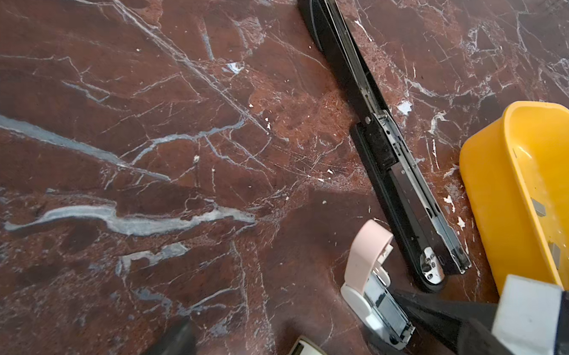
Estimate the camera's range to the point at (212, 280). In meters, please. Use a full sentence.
The point at (212, 280) appears at a camera distance of 0.189 m.
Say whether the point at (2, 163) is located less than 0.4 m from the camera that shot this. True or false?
true
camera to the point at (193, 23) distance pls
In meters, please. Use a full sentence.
The camera is separated from the point at (193, 23) by 0.238 m.
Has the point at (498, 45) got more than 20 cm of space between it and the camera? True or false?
true
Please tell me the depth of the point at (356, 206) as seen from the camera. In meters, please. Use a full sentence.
The point at (356, 206) is at a depth of 0.235 m.
